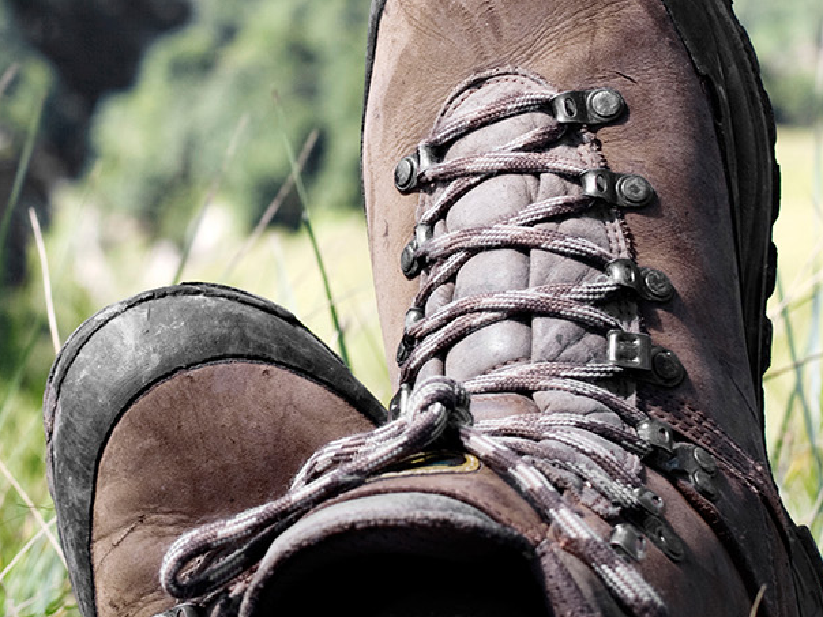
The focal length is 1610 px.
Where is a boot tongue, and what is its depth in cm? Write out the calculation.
Position in the image: (522, 260)
Endpoints: (515, 74), (528, 412)
Size in pixels = sqrt((528 - 515)^2 + (412 - 74)^2) = 338 px
True size: about 9.0 cm
Depth = focal length * true size / size in pixels = 1610 * 9.0 / 338 = 42.9 cm
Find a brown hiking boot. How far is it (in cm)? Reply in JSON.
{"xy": [586, 371], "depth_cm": 38.9}
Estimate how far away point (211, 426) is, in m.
0.39
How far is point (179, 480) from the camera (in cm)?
38.9
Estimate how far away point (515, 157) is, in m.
0.46
